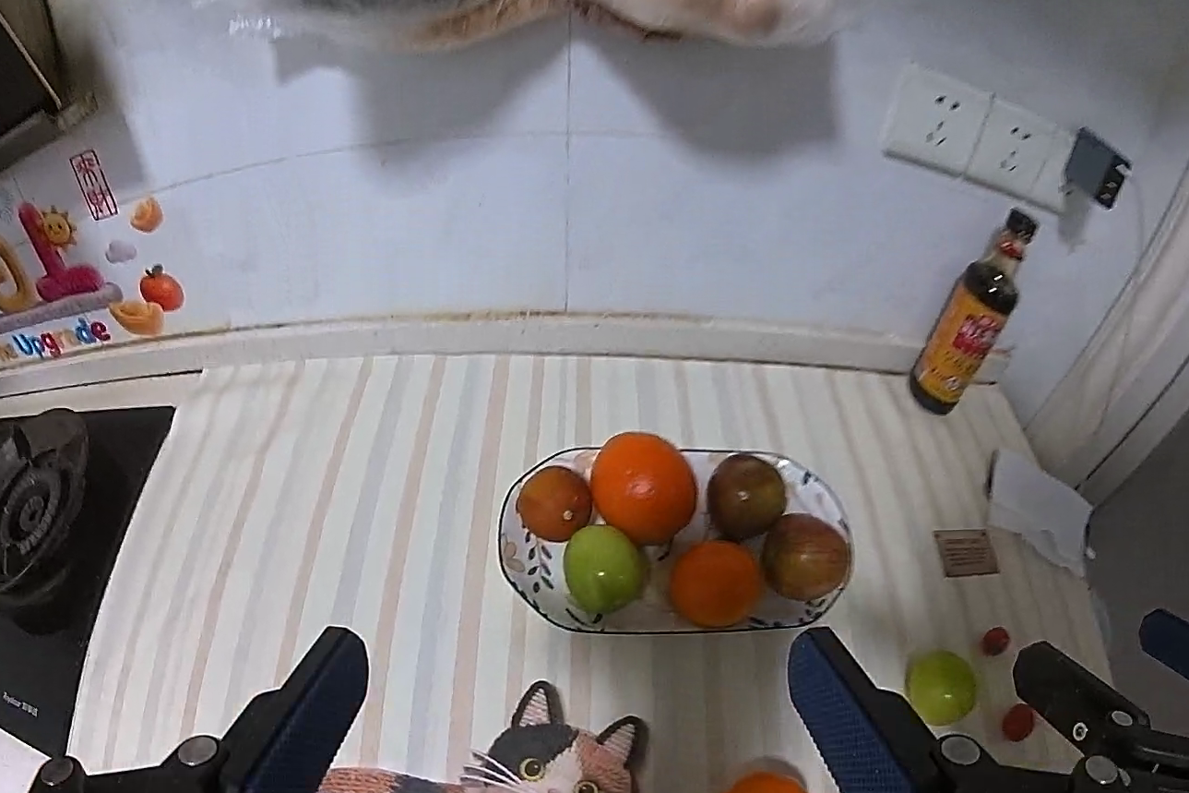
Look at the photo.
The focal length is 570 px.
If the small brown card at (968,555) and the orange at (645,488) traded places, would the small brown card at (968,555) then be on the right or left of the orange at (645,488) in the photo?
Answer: Left.
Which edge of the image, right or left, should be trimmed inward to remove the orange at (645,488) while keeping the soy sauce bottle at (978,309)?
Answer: Left.
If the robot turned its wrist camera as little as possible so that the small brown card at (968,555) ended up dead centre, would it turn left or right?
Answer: Right.
